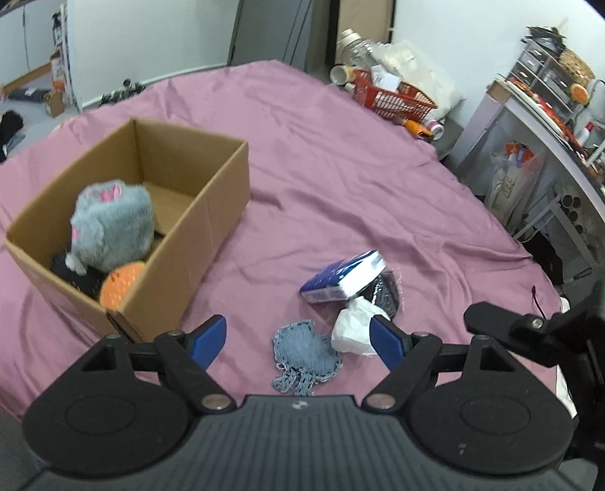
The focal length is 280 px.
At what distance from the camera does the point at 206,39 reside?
1.154 metres

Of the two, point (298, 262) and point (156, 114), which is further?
point (156, 114)

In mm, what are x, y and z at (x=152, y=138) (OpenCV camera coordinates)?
(-162, -126, 262)

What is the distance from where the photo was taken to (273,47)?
114.4 centimetres

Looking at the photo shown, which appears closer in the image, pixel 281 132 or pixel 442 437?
pixel 442 437

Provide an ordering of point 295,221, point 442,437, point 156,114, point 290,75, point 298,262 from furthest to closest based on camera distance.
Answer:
point 290,75, point 156,114, point 295,221, point 298,262, point 442,437

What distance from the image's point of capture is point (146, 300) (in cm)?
15.0

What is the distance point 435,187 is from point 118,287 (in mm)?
468

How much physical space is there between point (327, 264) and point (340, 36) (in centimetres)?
68.8

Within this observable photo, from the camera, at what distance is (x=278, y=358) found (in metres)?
0.222

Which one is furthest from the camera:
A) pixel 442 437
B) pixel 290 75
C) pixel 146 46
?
pixel 146 46

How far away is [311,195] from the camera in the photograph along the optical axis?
12.93 inches

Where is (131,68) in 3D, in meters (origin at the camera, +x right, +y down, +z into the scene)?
(-0.834, -0.915, 0.987)

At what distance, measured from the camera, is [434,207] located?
1.320 feet

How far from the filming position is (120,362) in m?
0.068

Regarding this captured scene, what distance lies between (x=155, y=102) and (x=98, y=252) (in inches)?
13.79

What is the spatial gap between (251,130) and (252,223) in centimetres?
19.1

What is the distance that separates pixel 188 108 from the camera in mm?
410

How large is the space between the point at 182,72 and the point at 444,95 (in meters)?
1.318

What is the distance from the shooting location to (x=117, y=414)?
0.154ft

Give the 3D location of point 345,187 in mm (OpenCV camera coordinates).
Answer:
(63, -90, 378)

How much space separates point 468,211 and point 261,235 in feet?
1.184

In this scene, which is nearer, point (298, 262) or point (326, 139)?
point (298, 262)
